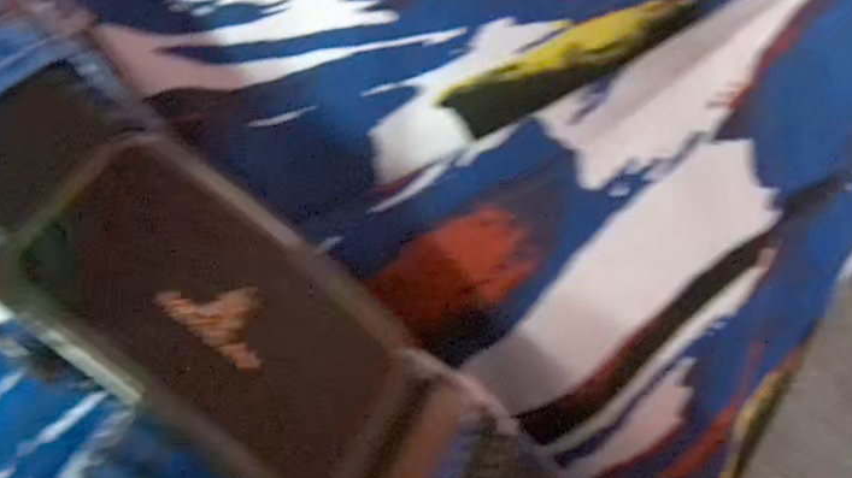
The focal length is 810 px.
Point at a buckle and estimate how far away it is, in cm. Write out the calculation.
Location: (180, 294)
Edges: (54, 194), (380, 455)
Span in pixels = √((380 - 54)² + (455 - 194)²) = 418 px
Actual span ≈ 7.6 cm
Depth = focal length × actual span / span in pixels = 810 × 7.6 / 418 = 14.7 cm
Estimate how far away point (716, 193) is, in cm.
25.8
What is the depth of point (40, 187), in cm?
14.6
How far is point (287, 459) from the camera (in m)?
0.15
